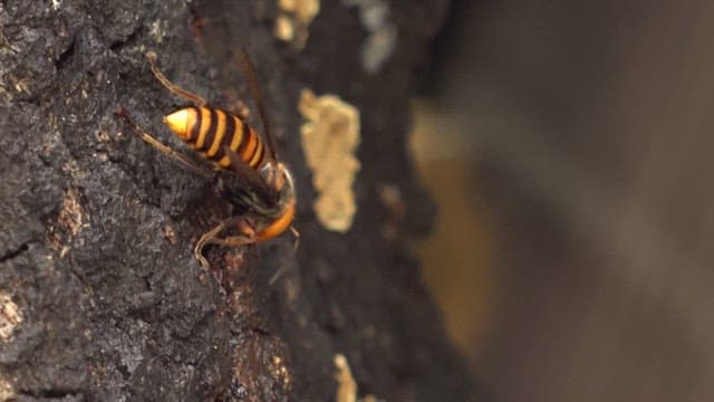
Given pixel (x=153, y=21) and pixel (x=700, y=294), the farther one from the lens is pixel (x=700, y=294).
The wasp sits 21.6 cm from the camera.
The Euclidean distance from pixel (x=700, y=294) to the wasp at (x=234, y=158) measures 13.6 cm.
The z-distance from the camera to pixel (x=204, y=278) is 21.7 cm.
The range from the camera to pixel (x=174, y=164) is 21.8 cm.
